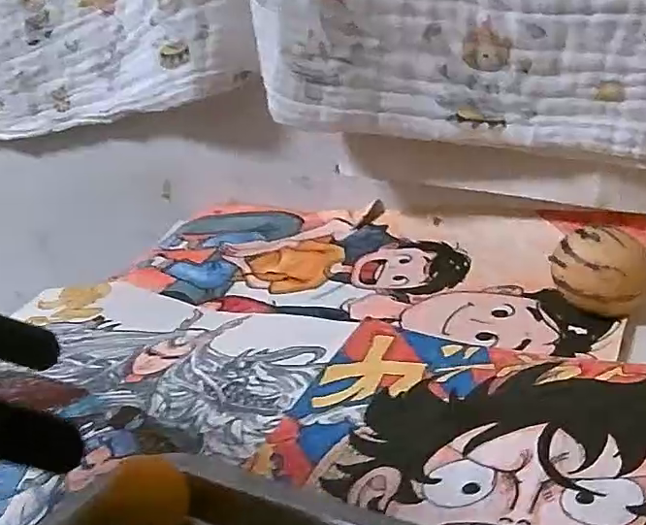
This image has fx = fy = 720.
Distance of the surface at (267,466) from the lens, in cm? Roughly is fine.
Measured from the camera, the surface at (267,466) is 31 cm away.
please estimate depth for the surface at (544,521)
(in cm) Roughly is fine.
The surface at (544,521) appears at a camera distance of 24 cm.
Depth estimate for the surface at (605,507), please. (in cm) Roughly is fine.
The z-distance from the camera to the surface at (605,507) is 25 cm.
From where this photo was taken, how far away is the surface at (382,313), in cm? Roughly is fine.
Measured from the camera, the surface at (382,313) is 43 cm away.
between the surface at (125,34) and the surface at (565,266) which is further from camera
When the surface at (125,34) and the surface at (565,266) are compared by camera distance, the farther is the surface at (125,34).
